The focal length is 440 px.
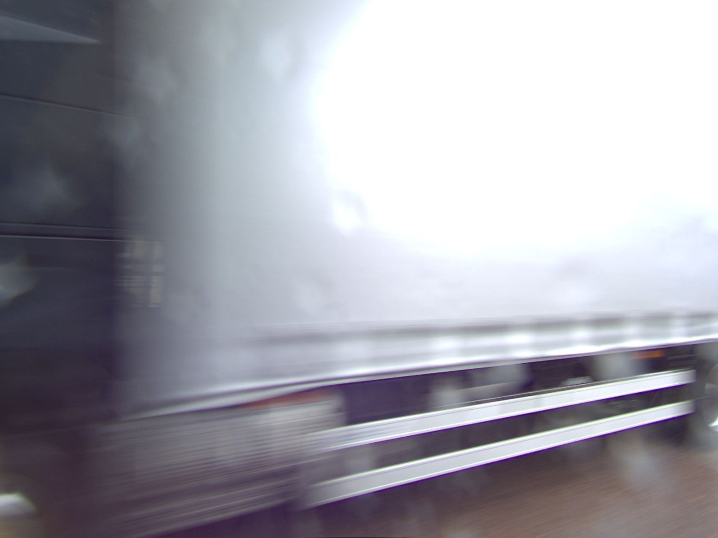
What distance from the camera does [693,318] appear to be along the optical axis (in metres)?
3.58

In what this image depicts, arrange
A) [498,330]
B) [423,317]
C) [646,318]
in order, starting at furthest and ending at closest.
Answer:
[646,318]
[498,330]
[423,317]

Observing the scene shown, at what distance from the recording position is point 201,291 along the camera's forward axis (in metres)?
1.86

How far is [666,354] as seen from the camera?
3.29m

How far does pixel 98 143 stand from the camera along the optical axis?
167 centimetres

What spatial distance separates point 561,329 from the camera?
9.36 feet

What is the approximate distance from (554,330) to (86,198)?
2.64 meters

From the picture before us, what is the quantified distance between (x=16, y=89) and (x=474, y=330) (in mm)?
2264

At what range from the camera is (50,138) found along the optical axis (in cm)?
161

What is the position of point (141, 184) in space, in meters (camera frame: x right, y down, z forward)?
(-0.86, -0.32, 1.76)

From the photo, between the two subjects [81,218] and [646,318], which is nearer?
[81,218]

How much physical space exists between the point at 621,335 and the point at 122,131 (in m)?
3.40

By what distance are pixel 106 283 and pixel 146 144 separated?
54 centimetres

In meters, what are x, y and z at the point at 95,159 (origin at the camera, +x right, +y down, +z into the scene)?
(-0.99, -0.40, 1.68)

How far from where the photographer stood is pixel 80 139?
164 centimetres

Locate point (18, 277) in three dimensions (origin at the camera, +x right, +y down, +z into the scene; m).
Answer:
(-1.22, 0.03, 1.59)

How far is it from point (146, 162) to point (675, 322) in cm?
359

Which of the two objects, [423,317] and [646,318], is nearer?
[423,317]

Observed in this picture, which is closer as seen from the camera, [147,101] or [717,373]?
[147,101]

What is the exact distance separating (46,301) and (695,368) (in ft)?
14.6

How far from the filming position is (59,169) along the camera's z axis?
1624 mm

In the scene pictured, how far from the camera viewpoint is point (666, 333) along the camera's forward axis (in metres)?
3.30

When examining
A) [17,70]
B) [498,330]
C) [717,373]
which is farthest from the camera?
[717,373]
